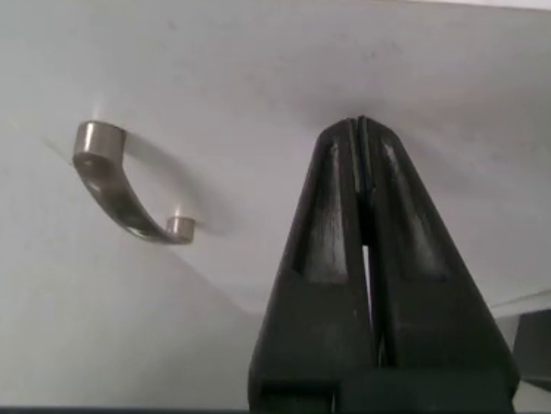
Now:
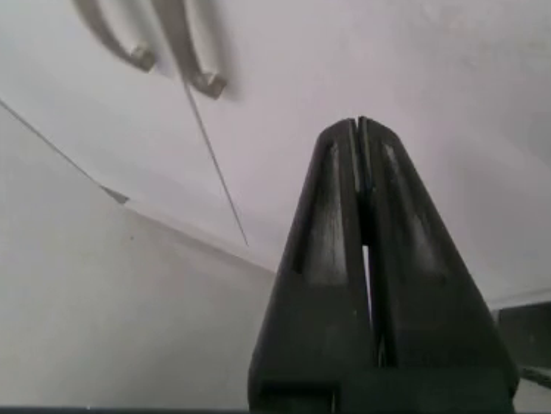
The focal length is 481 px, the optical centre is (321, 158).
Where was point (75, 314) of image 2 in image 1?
[88, 322]
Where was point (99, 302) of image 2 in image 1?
[112, 310]
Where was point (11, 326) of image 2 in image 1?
[23, 334]
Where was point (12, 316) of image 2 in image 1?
[25, 323]
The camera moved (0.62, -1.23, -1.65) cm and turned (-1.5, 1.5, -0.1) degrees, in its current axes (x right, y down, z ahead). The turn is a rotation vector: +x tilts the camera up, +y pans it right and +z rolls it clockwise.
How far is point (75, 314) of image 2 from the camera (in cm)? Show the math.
In image 1: (88, 322)
Lens distortion: small
With the camera's turn undone = (88, 322) rotated by (1.5, -1.5, 0.1) degrees = (74, 310)
Disparity in y = 310 - 314 = -4 px, too small to triangulate
Estimated depth ≈ 85.9 cm
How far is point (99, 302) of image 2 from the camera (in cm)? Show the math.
In image 1: (112, 310)
Lens distortion: small
With the camera's turn undone = (112, 310) rotated by (1.5, -1.5, 0.1) degrees = (98, 298)
Disparity in y = 298 - 302 = -4 px, too small to triangulate
Estimated depth ≈ 86.8 cm
